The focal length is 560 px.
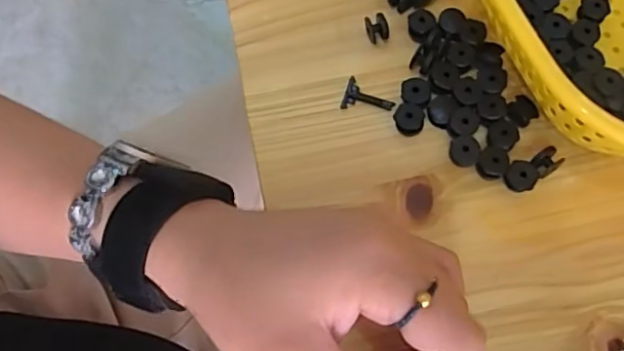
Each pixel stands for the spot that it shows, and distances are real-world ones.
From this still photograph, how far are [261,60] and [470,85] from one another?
0.342ft

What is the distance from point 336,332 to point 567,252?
119 mm

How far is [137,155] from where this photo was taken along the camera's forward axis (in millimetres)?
235

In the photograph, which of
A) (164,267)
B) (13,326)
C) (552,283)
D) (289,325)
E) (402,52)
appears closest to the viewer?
(289,325)

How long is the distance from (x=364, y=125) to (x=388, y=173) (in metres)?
0.027

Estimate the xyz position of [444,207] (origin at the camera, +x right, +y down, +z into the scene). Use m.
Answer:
(0.060, 0.014, 0.251)

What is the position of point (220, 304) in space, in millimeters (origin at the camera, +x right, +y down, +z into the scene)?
(-31, 44, 194)

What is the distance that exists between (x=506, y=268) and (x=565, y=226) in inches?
1.32

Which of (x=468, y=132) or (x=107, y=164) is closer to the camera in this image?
(x=107, y=164)

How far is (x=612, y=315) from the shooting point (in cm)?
23.2

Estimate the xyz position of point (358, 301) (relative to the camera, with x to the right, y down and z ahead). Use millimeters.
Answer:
(15, 40, 179)

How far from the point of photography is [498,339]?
23.4 cm

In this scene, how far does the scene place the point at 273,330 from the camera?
183mm

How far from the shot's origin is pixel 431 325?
0.175 meters

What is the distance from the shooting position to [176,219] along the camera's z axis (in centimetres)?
21.9

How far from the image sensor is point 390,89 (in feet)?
0.895

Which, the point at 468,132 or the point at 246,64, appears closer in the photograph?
the point at 468,132

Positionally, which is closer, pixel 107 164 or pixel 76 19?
pixel 107 164

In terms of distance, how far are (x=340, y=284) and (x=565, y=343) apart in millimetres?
116

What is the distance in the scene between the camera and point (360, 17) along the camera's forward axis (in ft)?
0.948

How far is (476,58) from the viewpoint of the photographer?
0.865ft

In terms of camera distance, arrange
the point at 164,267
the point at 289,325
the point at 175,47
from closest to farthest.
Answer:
the point at 289,325
the point at 164,267
the point at 175,47

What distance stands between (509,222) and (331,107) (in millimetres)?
99
